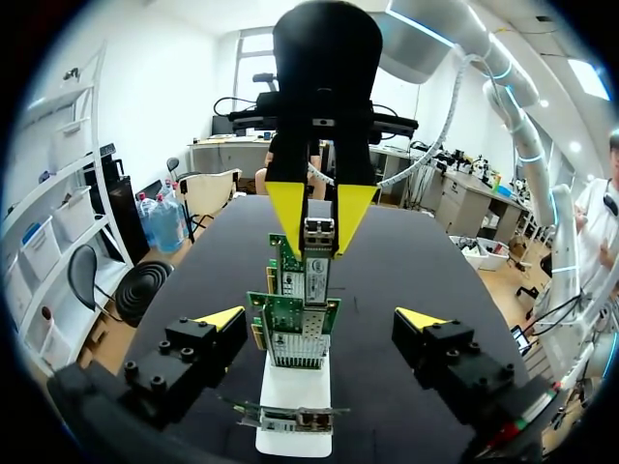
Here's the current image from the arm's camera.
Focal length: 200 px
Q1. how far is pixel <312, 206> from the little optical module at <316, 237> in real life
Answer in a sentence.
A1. Measured point to point, the little optical module at <316, 237> and pixel <312, 206> are 49.1 cm apart.

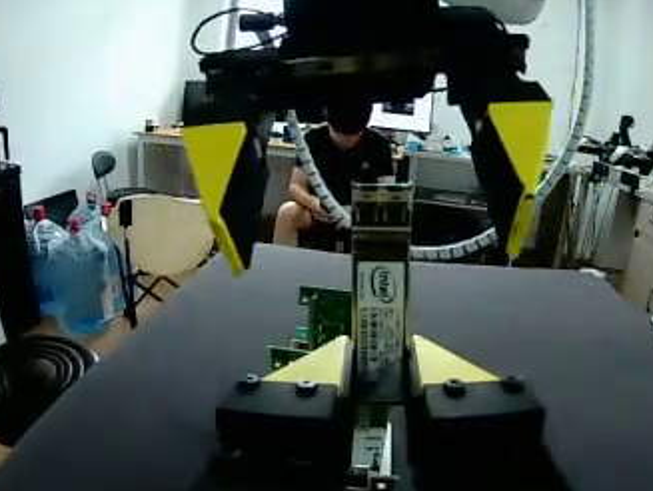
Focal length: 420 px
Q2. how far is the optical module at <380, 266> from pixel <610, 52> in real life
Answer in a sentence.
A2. Measured point to point, pixel <610, 52> and the optical module at <380, 266> are 335.5 cm apart.

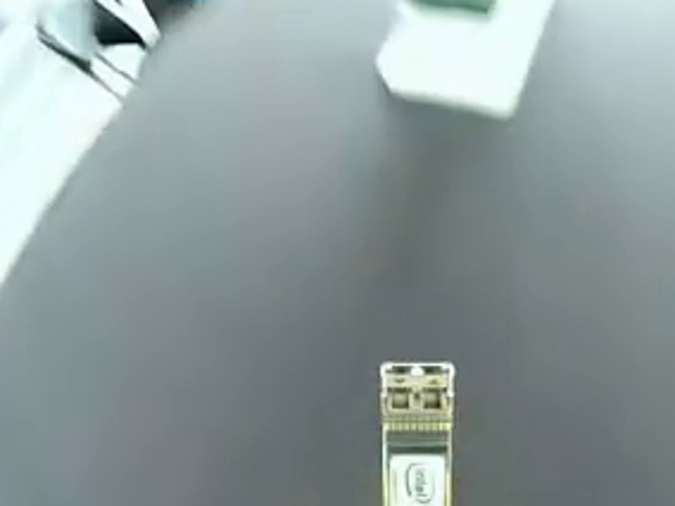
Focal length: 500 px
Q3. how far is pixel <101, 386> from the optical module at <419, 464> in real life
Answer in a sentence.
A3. Measured point to point, the optical module at <419, 464> and pixel <101, 386> are 21.1 cm apart.

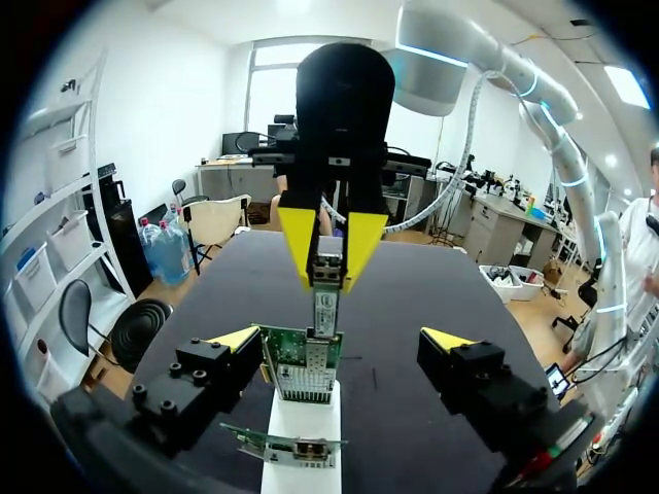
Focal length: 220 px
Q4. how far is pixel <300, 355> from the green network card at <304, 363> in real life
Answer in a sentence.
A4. Measured point to point, the green network card at <304, 363> and pixel <300, 355> are 1.1 cm apart.

